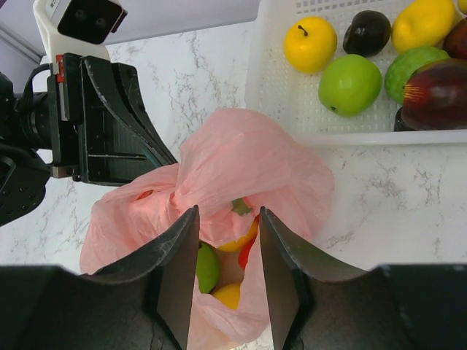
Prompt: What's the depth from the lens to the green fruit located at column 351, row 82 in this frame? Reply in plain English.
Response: Estimated at 36.0 cm.

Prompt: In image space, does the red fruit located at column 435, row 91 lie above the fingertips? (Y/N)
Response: Y.

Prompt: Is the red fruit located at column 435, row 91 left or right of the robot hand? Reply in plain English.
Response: For the red fruit located at column 435, row 91, it's right.

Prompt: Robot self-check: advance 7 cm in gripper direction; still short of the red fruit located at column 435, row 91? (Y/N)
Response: Y

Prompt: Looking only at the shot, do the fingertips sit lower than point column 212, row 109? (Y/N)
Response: Y.

